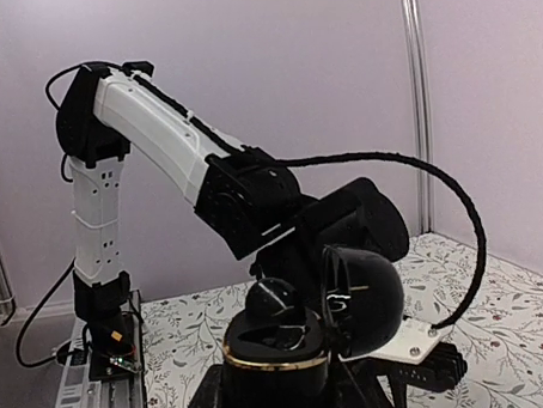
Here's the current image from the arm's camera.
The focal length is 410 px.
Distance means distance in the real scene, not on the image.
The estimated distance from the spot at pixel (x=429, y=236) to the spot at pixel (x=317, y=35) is 54.6 centimeters.
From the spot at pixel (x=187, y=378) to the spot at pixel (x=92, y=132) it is 35.7 centimeters.
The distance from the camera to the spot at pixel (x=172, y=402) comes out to 48.8 centimeters.
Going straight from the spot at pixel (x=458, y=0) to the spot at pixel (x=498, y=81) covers 20.7 centimeters.
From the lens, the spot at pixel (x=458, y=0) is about 74.3 centimeters away.
